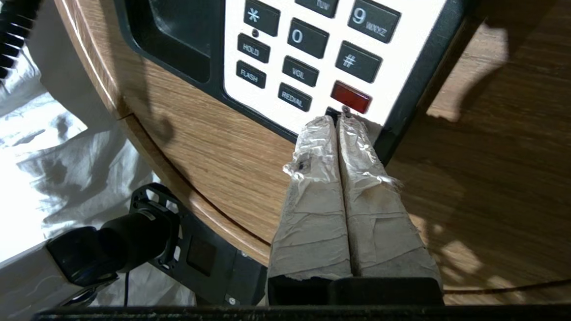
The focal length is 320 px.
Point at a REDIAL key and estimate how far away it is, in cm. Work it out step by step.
Location: (295, 97)
Opposite edges: (279, 89), (310, 105)
Span in pixels = sqrt((310 - 279)**2 + (105 - 89)**2) = 35 px
Actual span ~ 1.4 cm
Distance = focal length * actual span / span in pixels = 320 * 1.4 / 35 = 12.8 cm
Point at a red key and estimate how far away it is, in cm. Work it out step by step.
Location: (351, 96)
Opposite edges: (333, 88), (368, 106)
Span in pixels = sqrt((368 - 333)**2 + (106 - 88)**2) = 39 px
Actual span ~ 1.4 cm
Distance = focal length * actual span / span in pixels = 320 * 1.4 / 39 = 11.5 cm
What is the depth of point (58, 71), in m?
0.480
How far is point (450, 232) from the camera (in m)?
0.158
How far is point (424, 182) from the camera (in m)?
0.153
